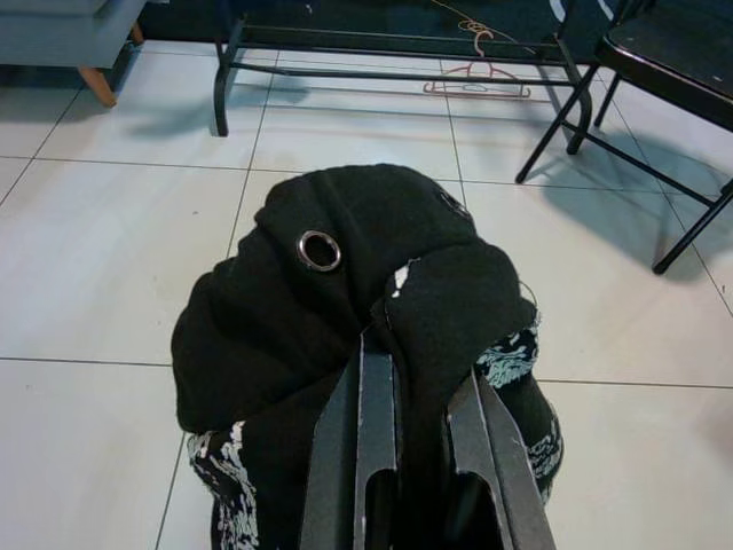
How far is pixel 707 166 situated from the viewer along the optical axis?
4.261ft

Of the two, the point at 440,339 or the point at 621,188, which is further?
the point at 621,188

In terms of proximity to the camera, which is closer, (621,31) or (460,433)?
(460,433)

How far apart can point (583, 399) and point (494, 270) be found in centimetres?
88.0

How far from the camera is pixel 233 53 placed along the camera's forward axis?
1.210 metres

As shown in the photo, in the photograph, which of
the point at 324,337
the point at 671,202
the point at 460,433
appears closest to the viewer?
the point at 460,433

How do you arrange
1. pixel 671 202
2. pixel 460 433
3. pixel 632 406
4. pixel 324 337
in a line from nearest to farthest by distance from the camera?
1. pixel 460 433
2. pixel 324 337
3. pixel 632 406
4. pixel 671 202

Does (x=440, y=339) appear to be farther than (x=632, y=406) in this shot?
No

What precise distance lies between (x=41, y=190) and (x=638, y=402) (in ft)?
4.361

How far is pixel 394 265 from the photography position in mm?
103

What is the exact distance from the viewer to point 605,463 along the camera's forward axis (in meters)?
0.799

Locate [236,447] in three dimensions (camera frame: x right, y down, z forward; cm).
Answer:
(-3.4, 4.4, 11.7)

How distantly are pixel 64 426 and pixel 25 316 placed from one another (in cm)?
24.6

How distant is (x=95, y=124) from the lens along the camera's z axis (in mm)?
1199

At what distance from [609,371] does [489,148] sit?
659 millimetres

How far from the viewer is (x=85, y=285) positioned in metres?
0.920

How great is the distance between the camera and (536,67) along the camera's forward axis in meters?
1.550

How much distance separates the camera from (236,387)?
0.414 feet

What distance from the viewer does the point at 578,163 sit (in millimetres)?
1258

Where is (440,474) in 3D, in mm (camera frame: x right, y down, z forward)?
(11, 32, 74)

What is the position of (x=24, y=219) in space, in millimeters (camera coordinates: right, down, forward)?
(-748, -115, 1002)

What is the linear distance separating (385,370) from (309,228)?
0.171 ft

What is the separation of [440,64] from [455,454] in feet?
5.289
